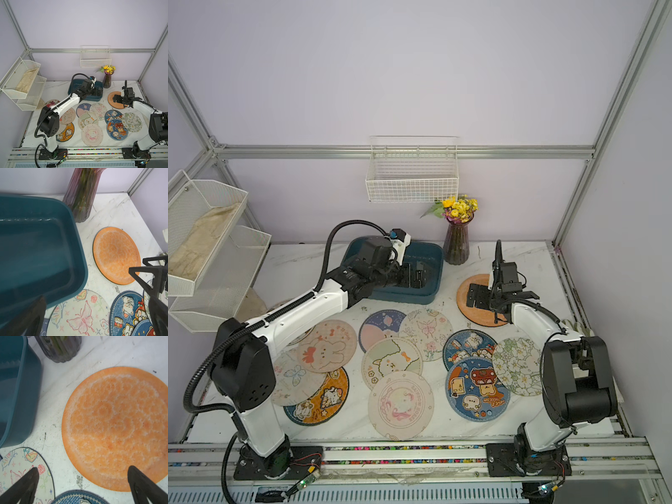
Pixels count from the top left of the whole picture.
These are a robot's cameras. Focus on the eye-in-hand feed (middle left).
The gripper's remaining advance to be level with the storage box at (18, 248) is 164 mm.
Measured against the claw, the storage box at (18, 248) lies left.
